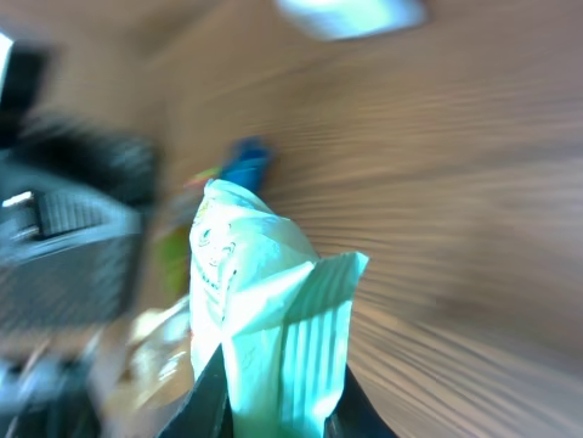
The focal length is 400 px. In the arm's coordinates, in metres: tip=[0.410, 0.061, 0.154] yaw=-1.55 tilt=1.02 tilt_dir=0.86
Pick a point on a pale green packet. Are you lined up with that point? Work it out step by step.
Pale green packet: pixel (271, 292)
Spot straight below the gripper: (530, 324)
Offset right in the picture ≈ 0.017 m (measured parallel to the ground, though from here the point appears left of the landing spot)
Offset up in the picture ≈ 0.018 m
Picture right, in the arm's axes = (cos(yaw), sin(yaw)) = (cos(-1.55), sin(-1.55)) = (0.021, -1.000)
Picture up, in the arm's axes = (-sin(yaw), cos(yaw)) = (1.000, 0.021)
Move = offset right * picture right + offset up * picture up = 0.017 * (0.021, -1.000) + 0.018 * (1.000, 0.021) = (0.018, -0.017) m
New position = tip + move = (0.410, 0.061) + (0.018, -0.017) = (0.428, 0.044) m
Distance to move = sqrt(0.018^2 + (-0.017)^2) = 0.025 m
Lined up (within 0.02 m)? 0.025 >= 0.02, so no
